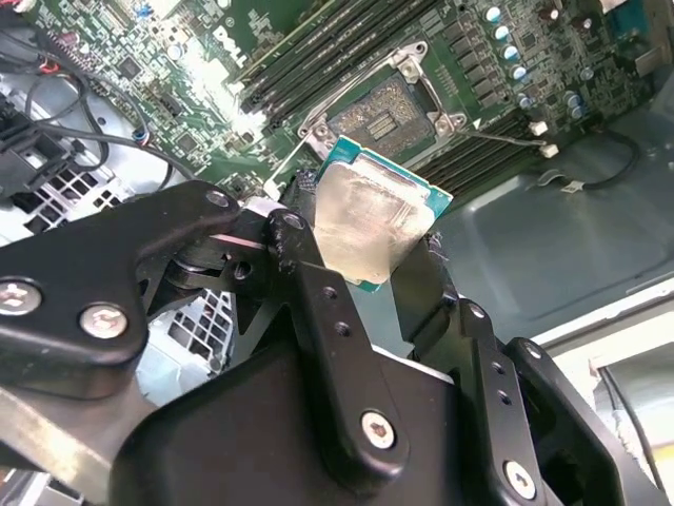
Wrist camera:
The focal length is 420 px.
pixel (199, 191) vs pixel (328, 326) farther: pixel (199, 191)
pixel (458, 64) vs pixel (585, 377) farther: pixel (585, 377)
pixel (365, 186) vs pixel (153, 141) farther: pixel (153, 141)
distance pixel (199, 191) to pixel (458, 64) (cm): 22.7
